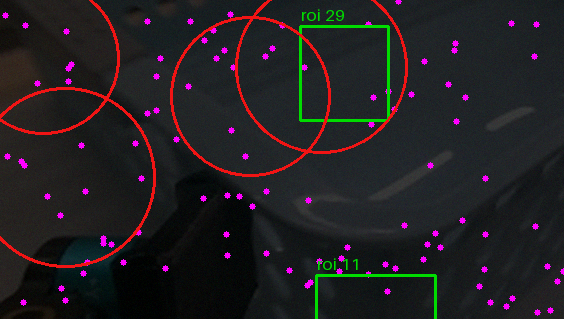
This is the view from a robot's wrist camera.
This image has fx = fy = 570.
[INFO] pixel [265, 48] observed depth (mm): 274
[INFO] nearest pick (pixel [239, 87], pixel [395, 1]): pixel [239, 87]
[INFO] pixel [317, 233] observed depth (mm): 76
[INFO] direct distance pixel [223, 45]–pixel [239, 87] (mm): 34
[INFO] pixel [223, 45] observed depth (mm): 276
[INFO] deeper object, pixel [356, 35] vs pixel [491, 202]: pixel [356, 35]
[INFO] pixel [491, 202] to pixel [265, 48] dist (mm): 207
